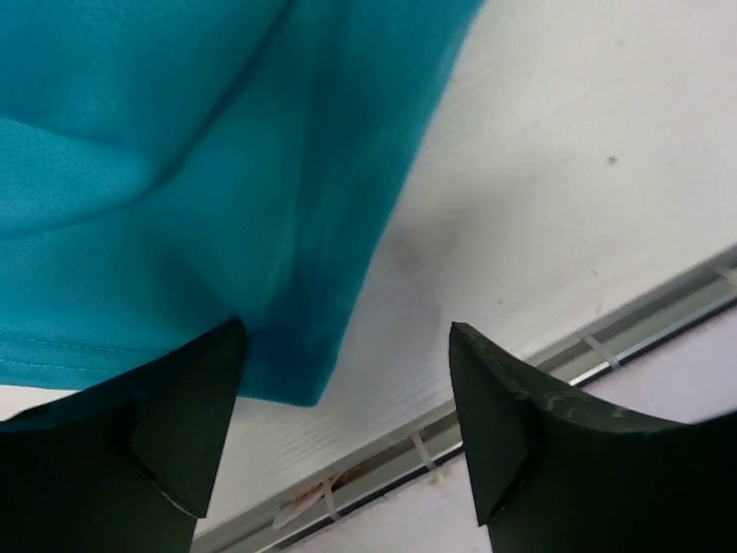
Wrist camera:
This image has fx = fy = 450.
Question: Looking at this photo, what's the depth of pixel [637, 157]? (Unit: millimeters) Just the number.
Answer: 150

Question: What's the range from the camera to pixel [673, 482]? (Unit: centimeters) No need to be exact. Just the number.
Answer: 5

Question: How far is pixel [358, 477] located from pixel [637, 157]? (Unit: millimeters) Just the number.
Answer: 174

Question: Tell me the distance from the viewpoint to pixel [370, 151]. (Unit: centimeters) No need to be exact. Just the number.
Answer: 13

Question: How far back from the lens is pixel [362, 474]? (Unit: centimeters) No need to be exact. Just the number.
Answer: 21

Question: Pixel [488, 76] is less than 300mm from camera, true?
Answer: yes

